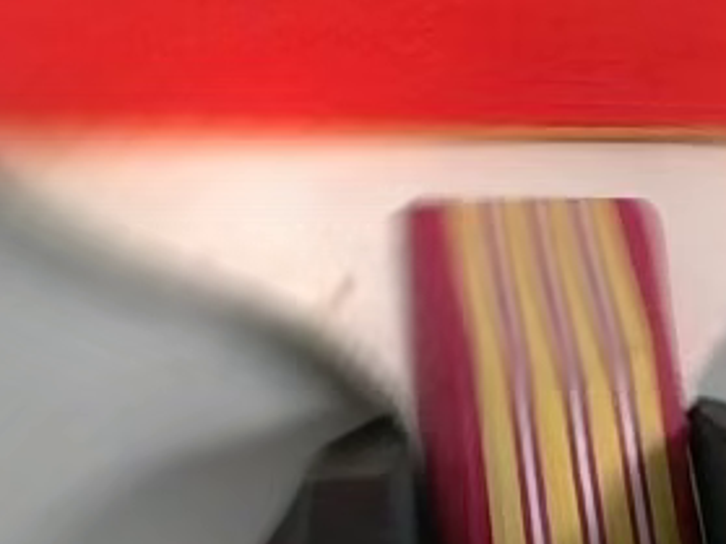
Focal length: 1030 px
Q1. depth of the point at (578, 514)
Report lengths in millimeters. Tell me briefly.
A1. 82 millimetres or so.

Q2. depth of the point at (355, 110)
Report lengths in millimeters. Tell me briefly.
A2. 105 millimetres or so.

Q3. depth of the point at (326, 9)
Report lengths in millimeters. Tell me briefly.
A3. 107 millimetres or so.

